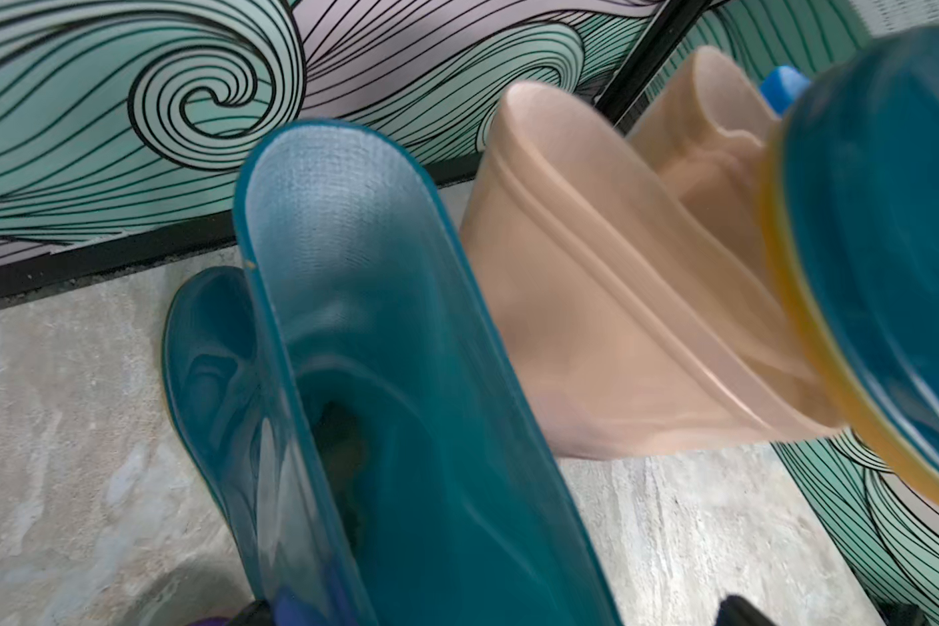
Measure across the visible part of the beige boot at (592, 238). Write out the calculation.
Actual size ≈ 16.1 cm
Endpoints: (513, 85), (702, 447)
Apparent size = √((702 - 513)² + (447 - 85)²) = 408 px
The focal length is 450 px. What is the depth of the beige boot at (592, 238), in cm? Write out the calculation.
Depth = focal length × actual size / apparent size = 450 × 16.1 / 408 = 17.8 cm
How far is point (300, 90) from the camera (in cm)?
33.5
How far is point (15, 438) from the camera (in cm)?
26.6
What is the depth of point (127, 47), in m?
0.250
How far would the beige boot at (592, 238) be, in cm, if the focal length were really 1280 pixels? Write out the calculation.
Depth = focal length × actual size / apparent size = 1280 × 16.1 / 408 = 50.5 cm
